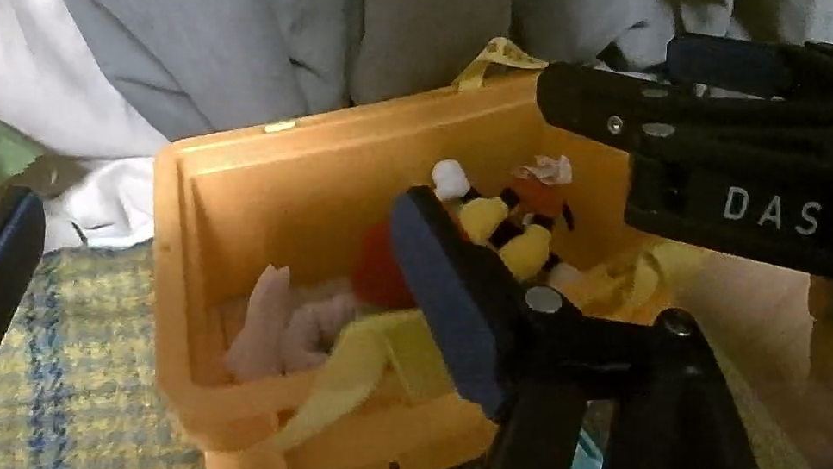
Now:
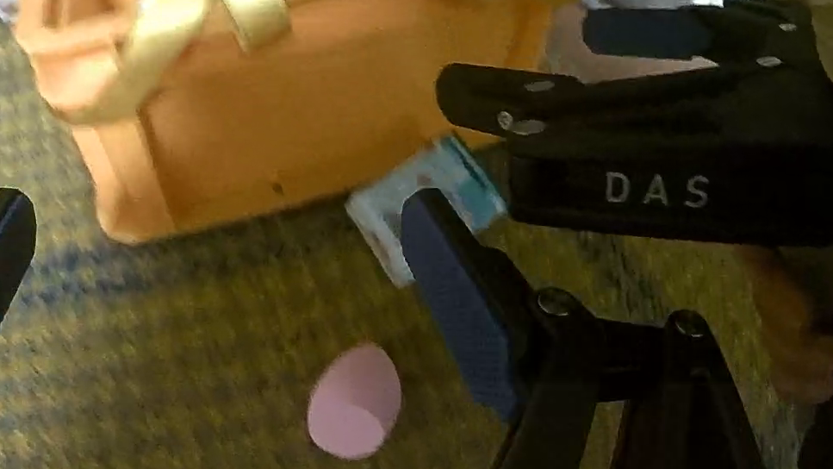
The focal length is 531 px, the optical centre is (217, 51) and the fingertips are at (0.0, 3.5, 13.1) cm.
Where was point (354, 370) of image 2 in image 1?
out of view
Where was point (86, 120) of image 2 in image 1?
[230, 454]
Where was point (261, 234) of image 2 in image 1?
out of view
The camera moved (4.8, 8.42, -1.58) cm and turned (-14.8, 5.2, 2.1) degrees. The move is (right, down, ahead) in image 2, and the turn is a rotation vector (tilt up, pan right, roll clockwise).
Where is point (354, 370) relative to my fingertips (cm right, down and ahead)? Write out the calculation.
In image 1: out of view, so can't triangulate
Depth ≈ 18.3 cm
Right of the camera ≈ 5.6 cm
Down from the camera ≈ 13.0 cm
Offset = (right, down, depth) - fingertips = (5.6, 13.0, 18.3) - (0.0, 3.5, 13.1) = (5.6, 9.5, 5.2) cm
Between the fingers? no
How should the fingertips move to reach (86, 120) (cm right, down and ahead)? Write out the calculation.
In image 1: (230, 454)
Lens distortion: too large to triangulate
Depth ≈ 22.3 cm
Right of the camera = (x - centre x) × depth / focal length = (86 - 217) × 22.3 / 531 = -5.5 cm
Down from the camera = (y - centre y) × depth / focal length = (120 - 51) × 22.3 / 531 = 2.9 cm
Offset = (right, down, depth) - fingertips = (-5.5, 2.9, 22.3) - (0.0, 3.5, 13.1) = (-5.5, -0.6, 9.2) cm
Between the fingers? no
